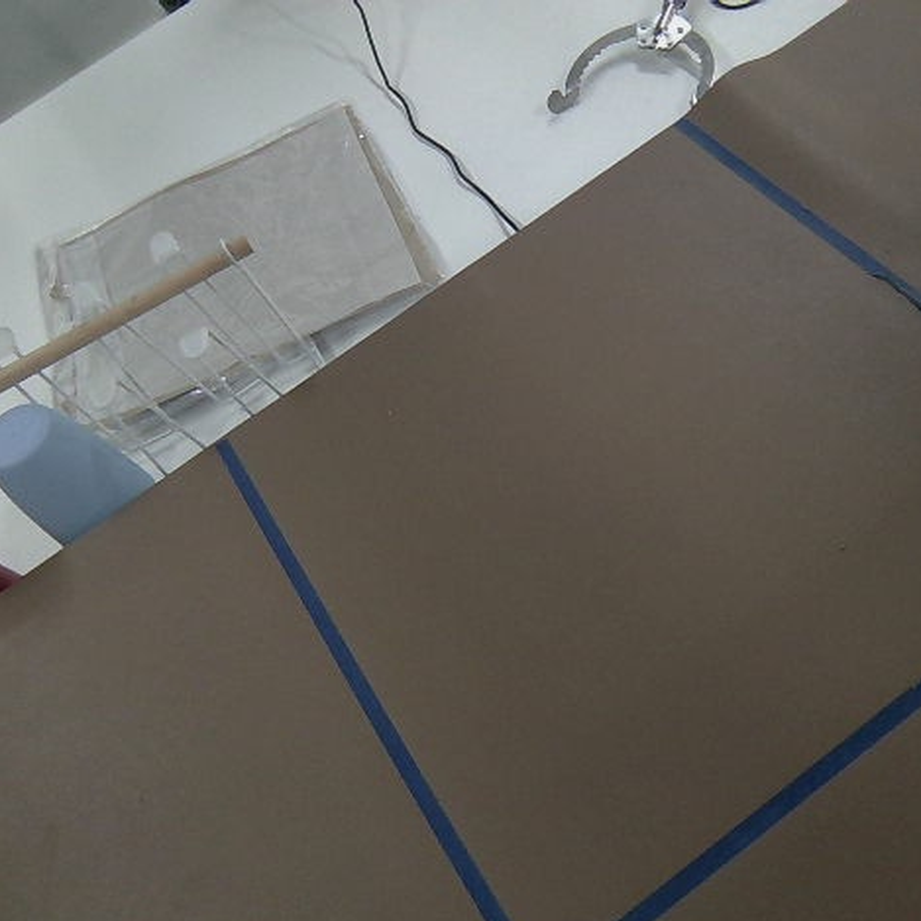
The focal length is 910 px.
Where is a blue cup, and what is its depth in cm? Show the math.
Pixel: (50, 474)
Endpoints: (5, 413), (108, 516)
Span in pixels = √((108 - 5)² + (516 - 413)²) = 146 px
True span ≈ 9.4 cm
Distance from the camera = focal length × true span / span in pixels = 910 × 9.4 / 146 = 58.6 cm
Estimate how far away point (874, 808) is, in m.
0.435
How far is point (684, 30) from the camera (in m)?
0.837
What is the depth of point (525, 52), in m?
0.901
